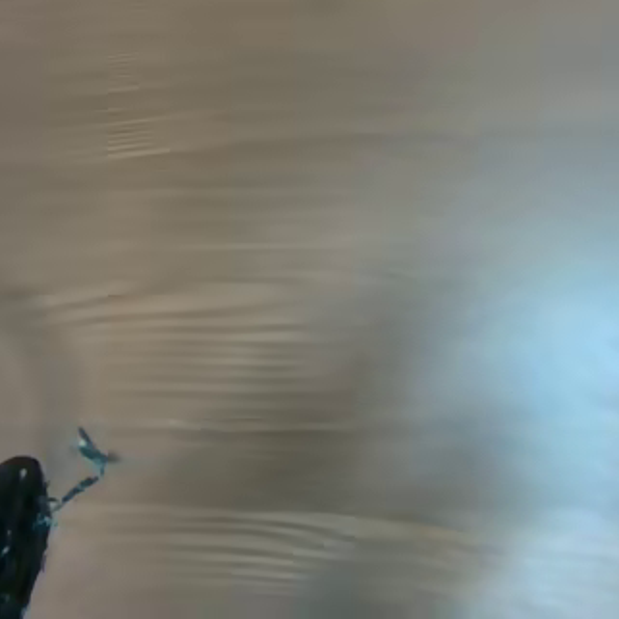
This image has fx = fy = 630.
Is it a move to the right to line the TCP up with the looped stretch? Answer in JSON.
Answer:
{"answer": false}
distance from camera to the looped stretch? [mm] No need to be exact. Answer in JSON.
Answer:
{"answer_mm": 380}
